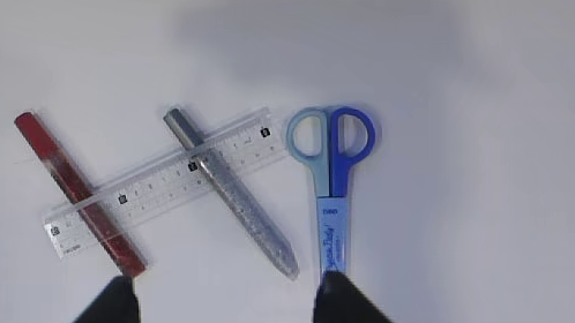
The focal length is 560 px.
To line up with the ruler located at (159, 185), does the gripper go right or left? -> left
In the camera image, which side of the red glue located at (77, 192) is the gripper on: left or right? -> right
Would a 50 cm advance of the gripper push its fingertips past the spot where they're even with the red glue located at (77, 192)? Write 1 for yes and 0 for no. -> 1
In the direction the gripper is pointing, would moving 10 cm take the fingertips beyond the ruler located at (159, 185)? Write 1 for yes and 0 for no. -> 0
